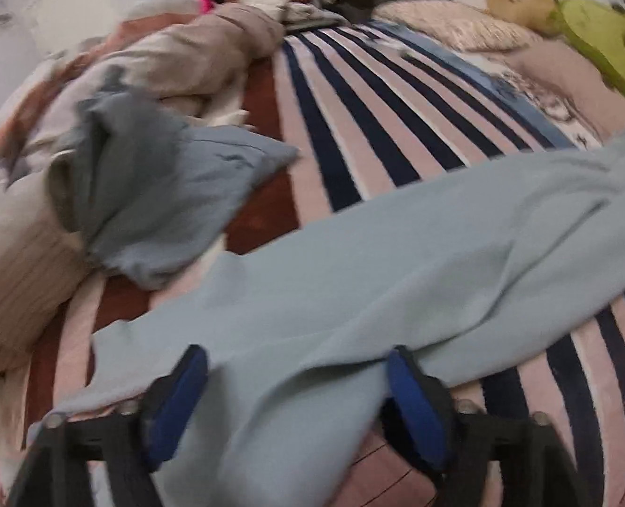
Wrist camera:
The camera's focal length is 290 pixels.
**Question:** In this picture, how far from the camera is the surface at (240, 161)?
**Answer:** 0.303 m

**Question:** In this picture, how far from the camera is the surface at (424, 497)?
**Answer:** 0.071 m

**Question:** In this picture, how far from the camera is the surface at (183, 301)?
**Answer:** 0.227 m

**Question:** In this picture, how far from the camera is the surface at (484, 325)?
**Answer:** 0.162 m

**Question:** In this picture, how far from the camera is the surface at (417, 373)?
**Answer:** 0.087 m

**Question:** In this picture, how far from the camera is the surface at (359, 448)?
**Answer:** 0.089 m

